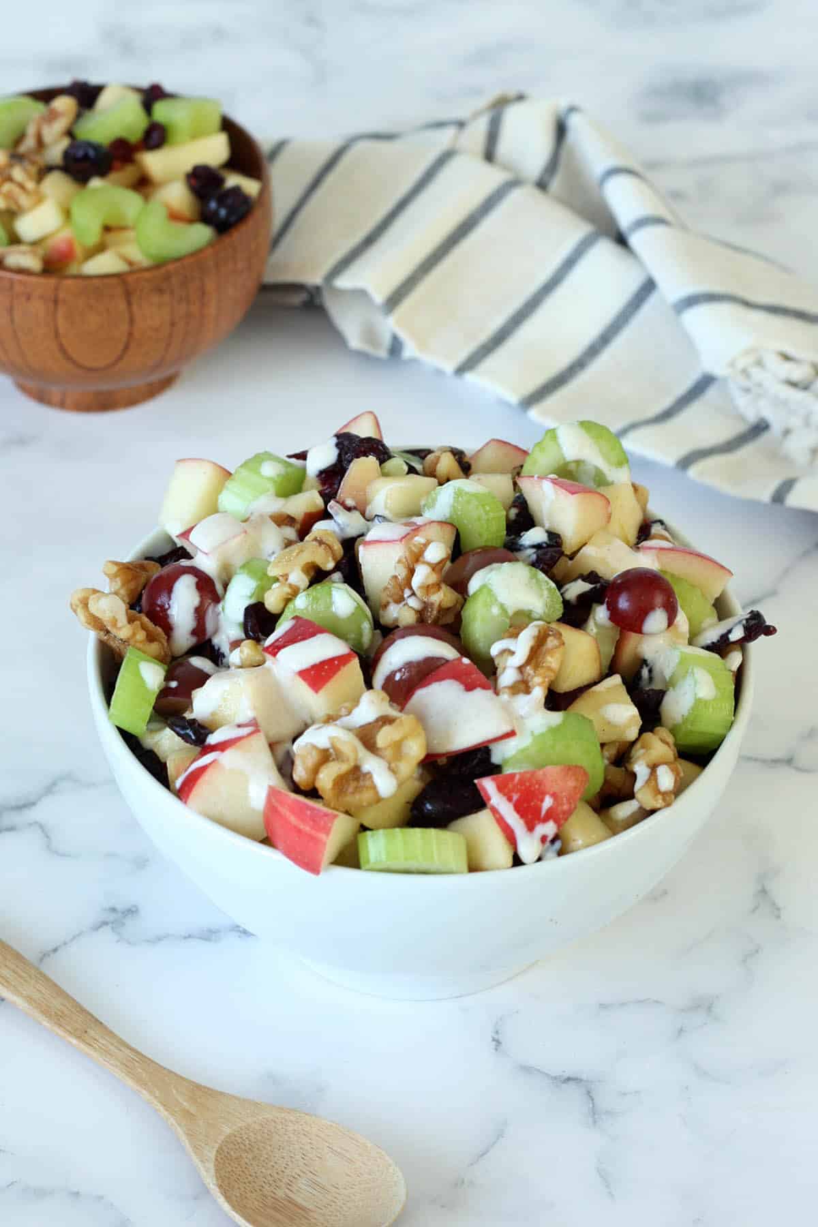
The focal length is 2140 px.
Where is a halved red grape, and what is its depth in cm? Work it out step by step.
Position in the image: (182, 605)
Edge pixels: (170, 564), (194, 645)
Size in pixels = √((194 − 170)² + (645 − 564)²) = 84 px
True size ≈ 2.4 cm
Distance = focal length × true size / size in pixels = 2140 × 2.4 / 84 = 61.1 cm
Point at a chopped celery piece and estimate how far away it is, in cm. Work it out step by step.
Position in the image: (414, 851)
Edge pixels: (358, 848), (465, 853)
Size in pixels = √((465 − 358)² + (853 − 848)²) = 107 px
True size ≈ 2.7 cm
Distance = focal length × true size / size in pixels = 2140 × 2.7 / 107 = 54.0 cm
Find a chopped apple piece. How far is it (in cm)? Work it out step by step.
Position in the image: (184, 157)
Edge pixels: (142, 168), (230, 145)
Size in pixels = √((230 − 142)² + (168 − 145)²) = 91 px
True size ≈ 3.5 cm
Distance = focal length × true size / size in pixels = 2140 × 3.5 / 91 = 82.3 cm
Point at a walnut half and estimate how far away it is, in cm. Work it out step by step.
Position in the image: (360, 754)
Edge pixels: (296, 783), (420, 724)
Size in pixels = √((420 − 296)² + (783 − 724)²) = 137 px
True size ≈ 3.5 cm
Distance = focal length × true size / size in pixels = 2140 × 3.5 / 137 = 54.7 cm
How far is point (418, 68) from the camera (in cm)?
113.9
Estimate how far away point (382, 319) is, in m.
0.882
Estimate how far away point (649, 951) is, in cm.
62.5
